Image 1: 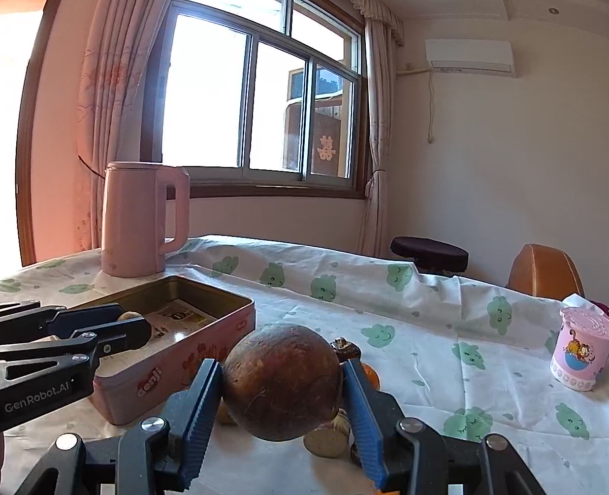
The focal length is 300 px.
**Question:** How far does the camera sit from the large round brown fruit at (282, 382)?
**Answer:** Approximately 3.7 in.

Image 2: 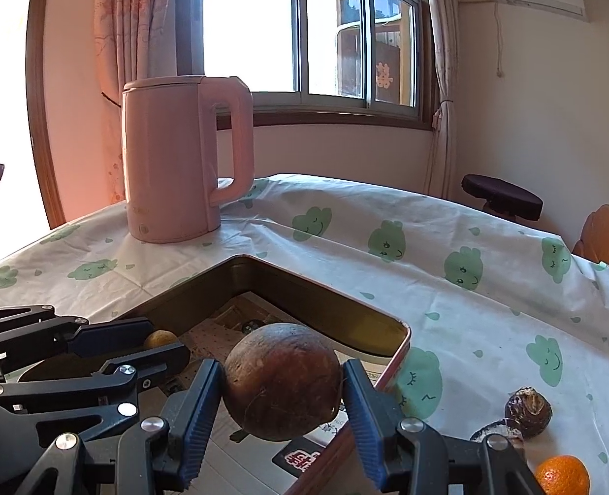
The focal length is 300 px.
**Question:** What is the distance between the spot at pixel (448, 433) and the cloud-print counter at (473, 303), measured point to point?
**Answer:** Approximately 6.1 in.

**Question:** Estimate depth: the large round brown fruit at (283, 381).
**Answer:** Approximately 3.7 in.

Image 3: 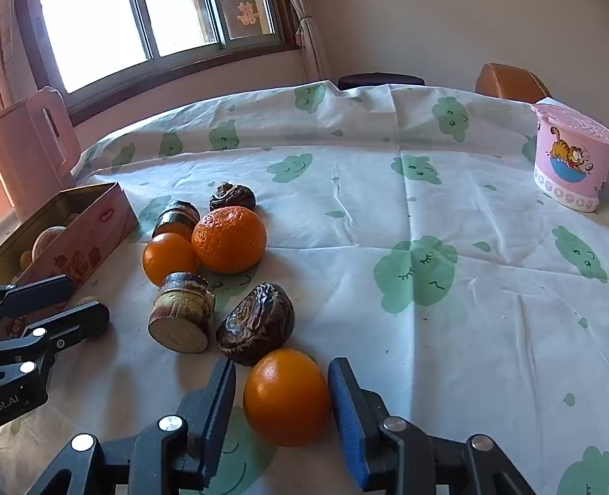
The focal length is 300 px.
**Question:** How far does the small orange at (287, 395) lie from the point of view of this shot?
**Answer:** Approximately 3.6 in.

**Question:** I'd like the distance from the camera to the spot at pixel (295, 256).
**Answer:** Approximately 7.5 in.

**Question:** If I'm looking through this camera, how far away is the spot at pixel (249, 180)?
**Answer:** Approximately 11.4 in.

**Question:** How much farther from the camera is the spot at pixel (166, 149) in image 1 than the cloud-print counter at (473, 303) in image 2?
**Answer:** 40.7 in.

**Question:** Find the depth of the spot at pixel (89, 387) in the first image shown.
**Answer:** Approximately 3.8 in.

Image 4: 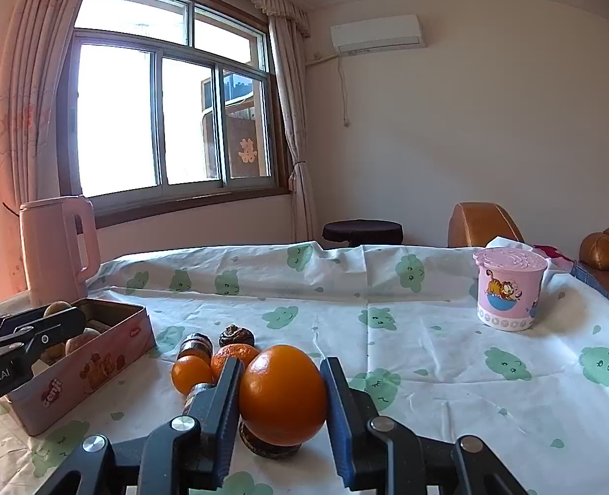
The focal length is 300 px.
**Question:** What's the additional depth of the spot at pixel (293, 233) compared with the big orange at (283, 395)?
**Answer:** Approximately 98.7 in.

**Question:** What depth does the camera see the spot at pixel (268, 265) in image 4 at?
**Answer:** Approximately 19.0 in.

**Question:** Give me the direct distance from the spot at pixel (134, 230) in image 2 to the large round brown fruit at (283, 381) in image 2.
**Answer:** Approximately 14.4 in.

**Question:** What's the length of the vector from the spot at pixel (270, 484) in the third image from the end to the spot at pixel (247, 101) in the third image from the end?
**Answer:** Approximately 14.2 in.

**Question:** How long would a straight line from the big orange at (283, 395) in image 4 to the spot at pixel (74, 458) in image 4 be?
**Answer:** Approximately 2.7 in.

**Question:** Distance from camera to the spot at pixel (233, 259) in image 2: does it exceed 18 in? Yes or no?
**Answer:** No.

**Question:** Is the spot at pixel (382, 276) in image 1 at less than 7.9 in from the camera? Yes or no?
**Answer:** No.

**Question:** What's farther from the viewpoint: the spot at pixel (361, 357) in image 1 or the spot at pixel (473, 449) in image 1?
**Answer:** The spot at pixel (361, 357) in image 1.

